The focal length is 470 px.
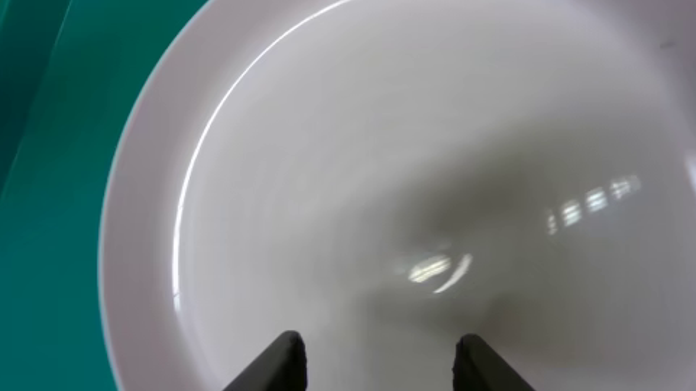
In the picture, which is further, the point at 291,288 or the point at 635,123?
the point at 291,288

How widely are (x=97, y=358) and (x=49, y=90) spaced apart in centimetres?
10.7

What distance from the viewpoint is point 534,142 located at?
0.430 ft

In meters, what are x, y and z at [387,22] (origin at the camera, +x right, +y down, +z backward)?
(0.013, -0.055, -0.148)

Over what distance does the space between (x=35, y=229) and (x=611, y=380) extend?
8.12 inches

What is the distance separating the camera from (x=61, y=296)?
18.3 centimetres

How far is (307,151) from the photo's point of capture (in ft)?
0.504

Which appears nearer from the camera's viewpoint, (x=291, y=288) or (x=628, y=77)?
(x=628, y=77)

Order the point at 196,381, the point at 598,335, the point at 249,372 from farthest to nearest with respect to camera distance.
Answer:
the point at 196,381, the point at 598,335, the point at 249,372

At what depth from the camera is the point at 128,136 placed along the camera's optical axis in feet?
0.482

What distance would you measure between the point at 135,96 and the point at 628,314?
0.592 feet

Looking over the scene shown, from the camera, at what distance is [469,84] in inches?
5.45

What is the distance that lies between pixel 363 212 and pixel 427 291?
3.1 cm

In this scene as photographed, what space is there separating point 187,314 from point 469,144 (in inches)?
4.12

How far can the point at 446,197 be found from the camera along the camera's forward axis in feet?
0.454

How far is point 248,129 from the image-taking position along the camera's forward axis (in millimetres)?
161

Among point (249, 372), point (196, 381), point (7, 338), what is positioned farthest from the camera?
point (7, 338)

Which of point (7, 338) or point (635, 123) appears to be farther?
point (7, 338)

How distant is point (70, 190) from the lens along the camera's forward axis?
0.612 feet

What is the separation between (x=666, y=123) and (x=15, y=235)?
0.756 ft

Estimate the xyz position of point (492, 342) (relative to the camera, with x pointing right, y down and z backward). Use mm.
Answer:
(41, 41, -130)

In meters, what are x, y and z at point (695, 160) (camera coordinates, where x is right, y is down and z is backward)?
(0.090, -0.009, -0.115)

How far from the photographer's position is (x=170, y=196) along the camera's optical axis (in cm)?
15.9
